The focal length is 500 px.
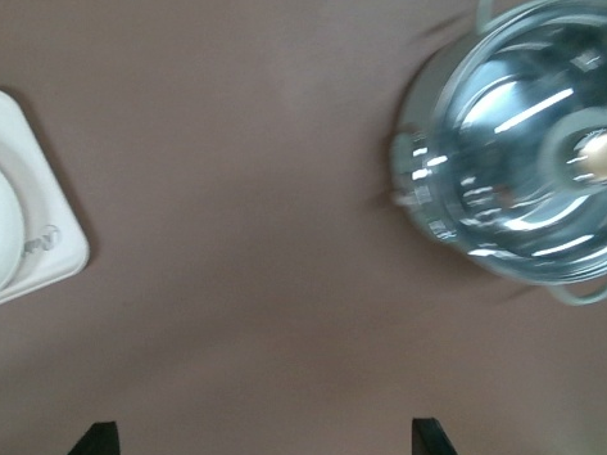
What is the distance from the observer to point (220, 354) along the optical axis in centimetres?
60.7

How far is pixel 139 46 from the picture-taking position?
52.4 cm

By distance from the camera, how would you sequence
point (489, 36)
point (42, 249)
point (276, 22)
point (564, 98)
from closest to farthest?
point (489, 36)
point (564, 98)
point (276, 22)
point (42, 249)

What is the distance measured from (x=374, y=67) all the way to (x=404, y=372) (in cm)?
36.3

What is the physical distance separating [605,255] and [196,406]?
491mm

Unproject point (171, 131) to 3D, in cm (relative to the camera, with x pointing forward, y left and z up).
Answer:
(54.5, 14.4, 10.4)

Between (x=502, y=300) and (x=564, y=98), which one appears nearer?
(x=564, y=98)

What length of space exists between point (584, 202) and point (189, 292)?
43.3cm

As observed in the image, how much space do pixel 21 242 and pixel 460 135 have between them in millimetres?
489

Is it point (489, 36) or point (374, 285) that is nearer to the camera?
point (489, 36)

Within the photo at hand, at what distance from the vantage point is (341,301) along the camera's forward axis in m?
0.593

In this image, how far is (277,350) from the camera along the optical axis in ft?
1.989

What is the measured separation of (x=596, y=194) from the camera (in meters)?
0.474

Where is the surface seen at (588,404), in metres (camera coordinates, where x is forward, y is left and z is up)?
(0.628, -0.366, -0.227)

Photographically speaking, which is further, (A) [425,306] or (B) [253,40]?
(A) [425,306]

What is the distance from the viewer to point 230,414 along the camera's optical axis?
0.627 m

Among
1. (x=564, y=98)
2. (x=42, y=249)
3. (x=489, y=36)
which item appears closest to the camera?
(x=489, y=36)

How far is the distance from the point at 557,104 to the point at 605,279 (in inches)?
9.81

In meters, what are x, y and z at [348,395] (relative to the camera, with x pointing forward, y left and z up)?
(0.622, -0.057, -0.213)

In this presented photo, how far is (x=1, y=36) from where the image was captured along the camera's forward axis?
0.521 metres

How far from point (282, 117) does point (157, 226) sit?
0.189m

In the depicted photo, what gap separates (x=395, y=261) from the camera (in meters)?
0.582

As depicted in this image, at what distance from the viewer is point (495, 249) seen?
441mm
